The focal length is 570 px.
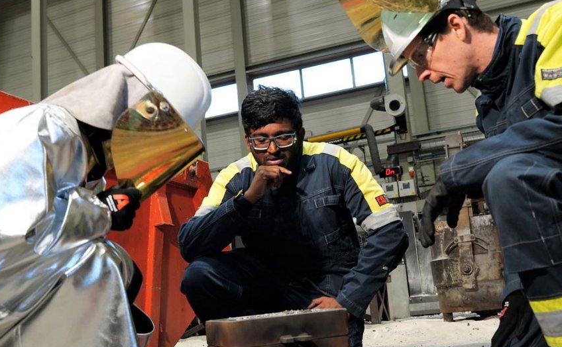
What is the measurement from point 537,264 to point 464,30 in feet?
2.29

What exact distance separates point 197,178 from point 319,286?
1565 mm

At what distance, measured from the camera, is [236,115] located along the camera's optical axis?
12.0 metres

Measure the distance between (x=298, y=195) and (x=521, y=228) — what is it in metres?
1.29

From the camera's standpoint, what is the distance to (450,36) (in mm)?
1613

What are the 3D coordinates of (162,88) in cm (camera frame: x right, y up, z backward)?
(-35, 25, -169)

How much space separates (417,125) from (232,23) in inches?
173

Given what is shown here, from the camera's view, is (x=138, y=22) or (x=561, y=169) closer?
(x=561, y=169)

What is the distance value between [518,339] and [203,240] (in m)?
1.29

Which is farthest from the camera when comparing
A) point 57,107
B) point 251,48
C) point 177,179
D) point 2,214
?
point 251,48

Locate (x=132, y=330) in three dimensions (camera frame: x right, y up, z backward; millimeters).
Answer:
(-379, -401, -1424)

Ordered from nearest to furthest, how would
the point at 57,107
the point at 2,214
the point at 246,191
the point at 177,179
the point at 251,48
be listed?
the point at 2,214
the point at 57,107
the point at 246,191
the point at 177,179
the point at 251,48

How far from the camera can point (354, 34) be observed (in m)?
11.1

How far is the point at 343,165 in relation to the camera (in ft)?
8.03

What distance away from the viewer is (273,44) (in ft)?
38.7

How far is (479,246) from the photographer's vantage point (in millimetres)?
4922

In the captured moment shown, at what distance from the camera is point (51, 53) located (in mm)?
13354

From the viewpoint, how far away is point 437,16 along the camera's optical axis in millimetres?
1618

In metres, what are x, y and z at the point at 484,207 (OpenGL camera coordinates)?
(1.88, -0.32, -5.24)

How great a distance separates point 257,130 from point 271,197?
309mm

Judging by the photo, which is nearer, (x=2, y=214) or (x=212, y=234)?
(x=2, y=214)

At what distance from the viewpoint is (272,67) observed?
1183 cm

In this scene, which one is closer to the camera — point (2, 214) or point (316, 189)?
point (2, 214)
